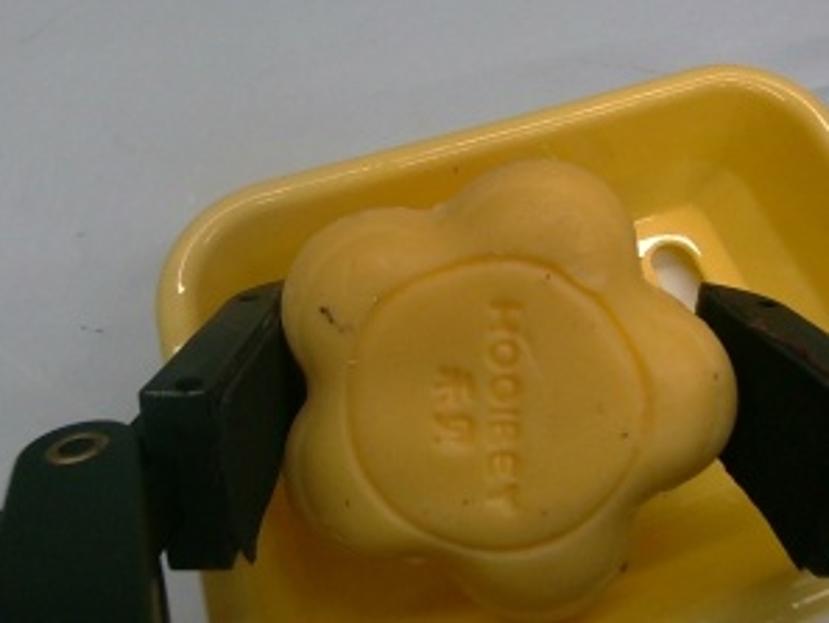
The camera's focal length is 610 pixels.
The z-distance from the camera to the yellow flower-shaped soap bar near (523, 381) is 7.0 cm.
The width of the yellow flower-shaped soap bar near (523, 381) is 5.2 cm.
